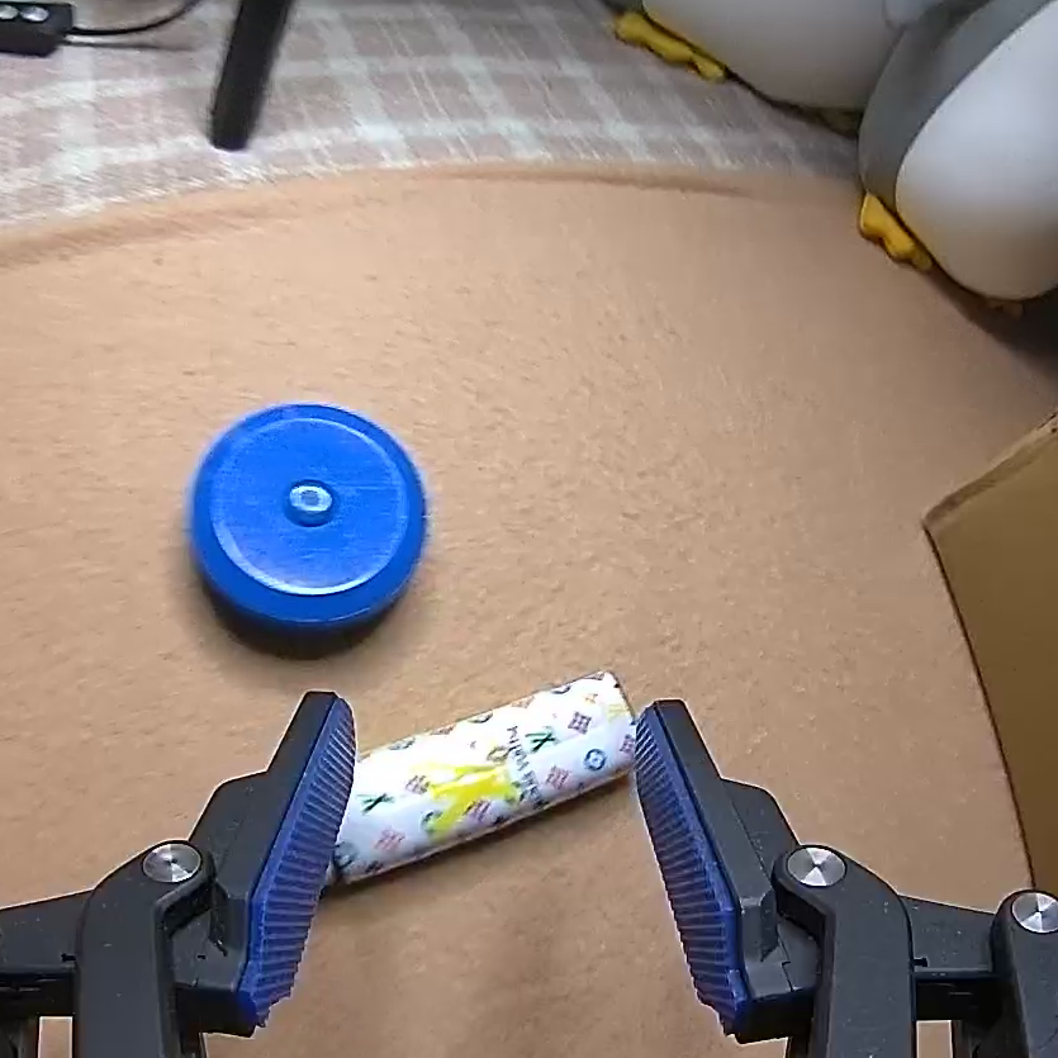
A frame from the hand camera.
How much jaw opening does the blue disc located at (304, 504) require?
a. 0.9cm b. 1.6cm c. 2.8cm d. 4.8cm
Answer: d.
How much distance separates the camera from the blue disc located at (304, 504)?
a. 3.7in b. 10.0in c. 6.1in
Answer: c.
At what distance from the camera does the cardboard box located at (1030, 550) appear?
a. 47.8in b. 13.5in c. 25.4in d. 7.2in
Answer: d.
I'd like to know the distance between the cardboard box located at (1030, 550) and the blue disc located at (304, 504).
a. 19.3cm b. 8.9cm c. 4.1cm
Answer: a.
